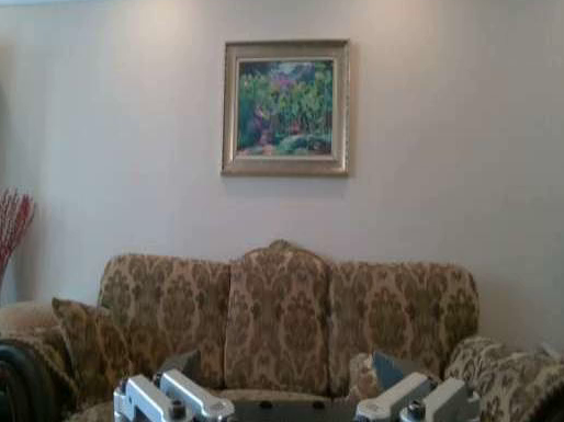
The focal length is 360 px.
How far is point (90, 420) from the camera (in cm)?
133.4
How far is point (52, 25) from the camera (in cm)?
251.1
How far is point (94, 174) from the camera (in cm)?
239.5
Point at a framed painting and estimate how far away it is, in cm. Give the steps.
Location: (288, 87)
Endpoints: (224, 107), (347, 107)
Size in pixels = 347 - 224 = 123 px
Actual size ≈ 78.0 cm
Depth = focal length · actual size / size in pixels = 360 · 78.0 / 123 = 228.3 cm
